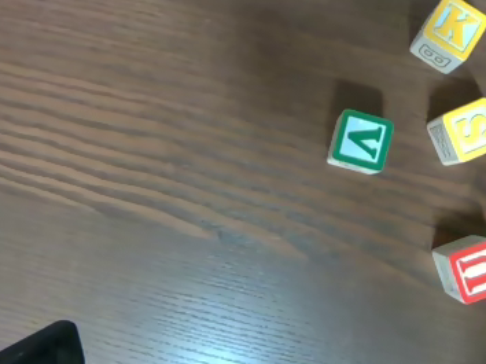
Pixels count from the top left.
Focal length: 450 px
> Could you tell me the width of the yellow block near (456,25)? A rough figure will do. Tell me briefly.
It measures about 31 millimetres.
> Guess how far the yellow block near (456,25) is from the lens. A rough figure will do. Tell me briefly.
Its depth is about 260 millimetres.
